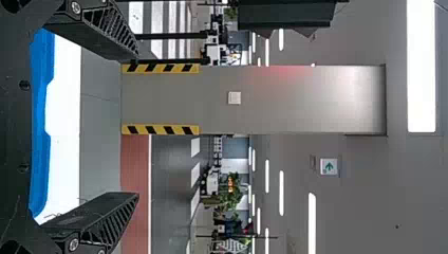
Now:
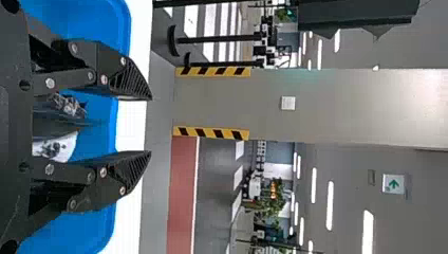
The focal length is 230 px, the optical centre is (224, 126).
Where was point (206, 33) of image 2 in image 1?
[153, 30]
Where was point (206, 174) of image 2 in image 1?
[161, 173]
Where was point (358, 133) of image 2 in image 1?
[296, 123]
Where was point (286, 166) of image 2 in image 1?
[242, 161]
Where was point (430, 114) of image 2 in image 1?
[351, 104]
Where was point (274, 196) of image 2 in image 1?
[231, 190]
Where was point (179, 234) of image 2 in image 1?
[134, 235]
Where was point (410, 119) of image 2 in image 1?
[336, 108]
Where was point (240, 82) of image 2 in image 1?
[188, 78]
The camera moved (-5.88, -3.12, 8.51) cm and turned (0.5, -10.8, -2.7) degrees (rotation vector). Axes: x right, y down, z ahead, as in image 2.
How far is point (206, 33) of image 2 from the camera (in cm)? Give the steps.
Match in image 1: (153, 30)
Lens distortion: small
Without the rotation = (153, 30) rotated by (-0.5, 10.8, 2.7) degrees = (203, 34)
Disparity in x = 203 - 206 = -3 px, too small to triangulate
Depth ≈ 339.0 cm
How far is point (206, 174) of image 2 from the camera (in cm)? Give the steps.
Match in image 1: (161, 173)
Lens distortion: small
Without the rotation = (161, 173) rotated by (-0.5, 10.8, 2.7) degrees = (204, 172)
Disparity in x = 204 - 206 = -2 px, too small to triangulate
Depth ≈ 393.3 cm
